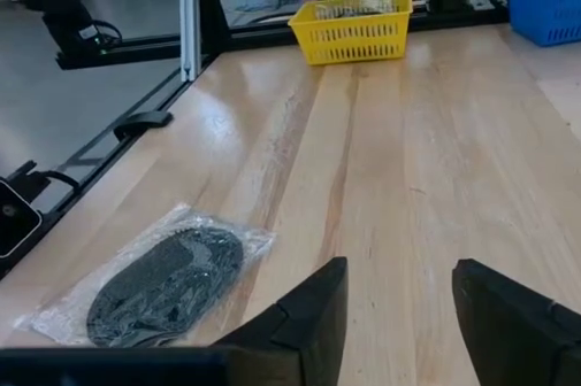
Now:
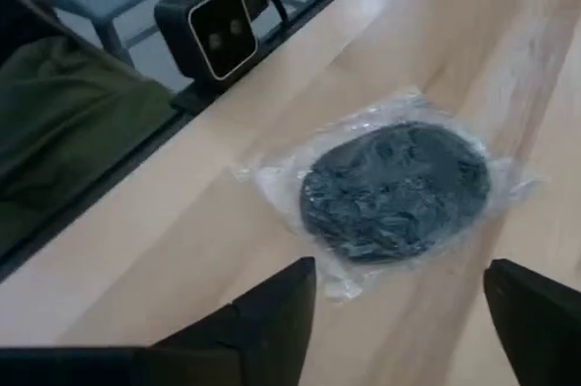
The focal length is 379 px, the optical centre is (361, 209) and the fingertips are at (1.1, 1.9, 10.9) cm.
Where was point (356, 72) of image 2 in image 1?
[137, 208]
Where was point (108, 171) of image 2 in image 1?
out of view
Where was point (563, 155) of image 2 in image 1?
[297, 213]
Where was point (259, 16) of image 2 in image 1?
[41, 194]
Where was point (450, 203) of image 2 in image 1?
[212, 281]
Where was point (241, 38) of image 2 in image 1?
[18, 218]
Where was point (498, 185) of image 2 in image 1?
[249, 252]
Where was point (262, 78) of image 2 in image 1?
[55, 240]
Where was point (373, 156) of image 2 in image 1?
[148, 269]
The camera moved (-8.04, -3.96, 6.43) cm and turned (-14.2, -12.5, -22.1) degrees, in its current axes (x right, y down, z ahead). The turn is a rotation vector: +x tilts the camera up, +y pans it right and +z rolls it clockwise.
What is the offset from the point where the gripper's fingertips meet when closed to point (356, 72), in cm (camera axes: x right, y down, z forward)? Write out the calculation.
Match in image 1: (137, 208)
Lens distortion: small
Without the rotation = (137, 208) rotated by (14.2, 12.5, 22.1) degrees = (260, 52)
Parallax in x = 260 - 356 = -96 px
Pixels from centre = 260 - 361 = -101 px
Depth = (focal length × move right - pixels from centre × move ahead) / parallax = (379 × (-8.04) - (-101) × 6.43) / (-96) = (-3047.16 - (-649.43)) / (-96) = -2397.73 / (-96) = 25.0 cm
Right of the camera = (x - centre x) × depth / focal length = (356 - 361) × 25.0 / 379 = -0.3 cm
Down from the camera = (y - centre y) × depth / focal length = (72 - 209) × 25.0 / 379 = -9.0 cm
Offset = (right, down, depth) - fingertips = (-0.3, -9.0, 25.0) - (1.1, 1.9, 10.9) = (-1.4, -10.9, 14.1) cm
Between the fingers? no
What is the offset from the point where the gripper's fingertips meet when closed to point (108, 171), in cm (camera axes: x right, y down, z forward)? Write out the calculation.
Match in image 1: out of view, so can't triangulate
Depth by eye ≈ 19.8 cm
Right of the camera ≈ -13.4 cm
Down from the camera ≈ -2.0 cm
Offset = (right, down, depth) - fingertips = (-13.4, -2.0, 19.8) - (1.1, 1.9, 10.9) = (-14.5, -3.9, 8.9) cm
Between the fingers? no
